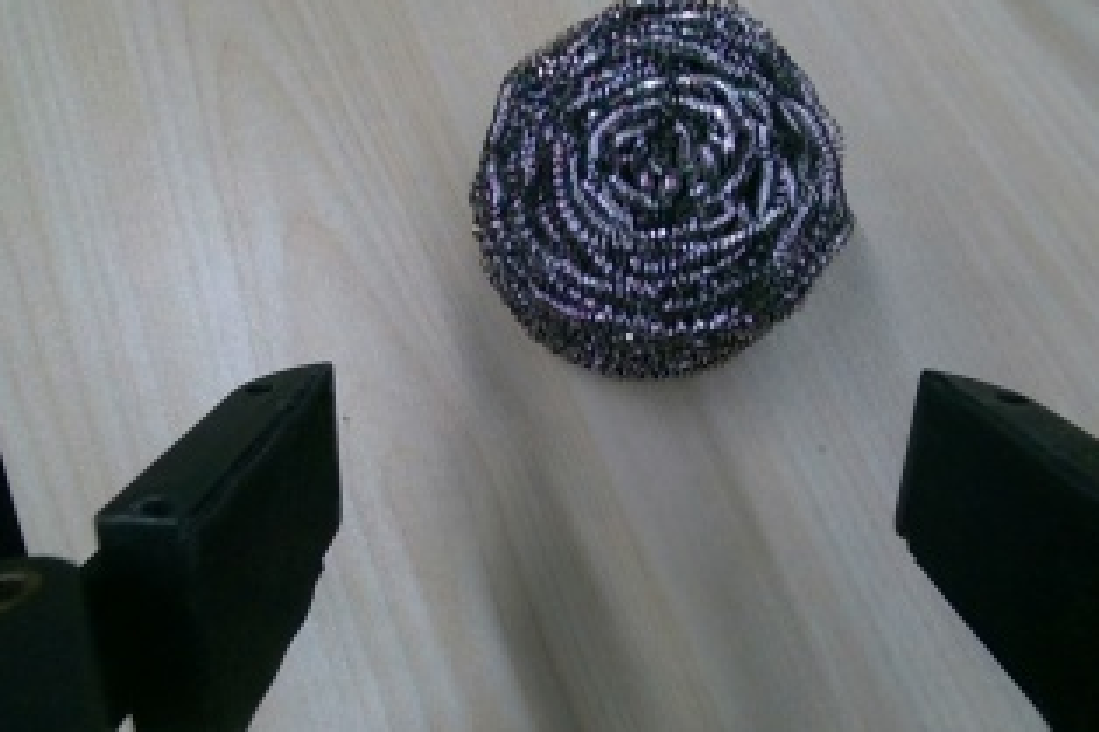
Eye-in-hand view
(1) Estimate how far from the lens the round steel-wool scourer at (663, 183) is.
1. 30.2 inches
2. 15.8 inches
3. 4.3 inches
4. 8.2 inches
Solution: 3.
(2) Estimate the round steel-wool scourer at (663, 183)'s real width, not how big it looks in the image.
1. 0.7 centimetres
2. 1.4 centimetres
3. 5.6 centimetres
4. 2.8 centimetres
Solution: 3.
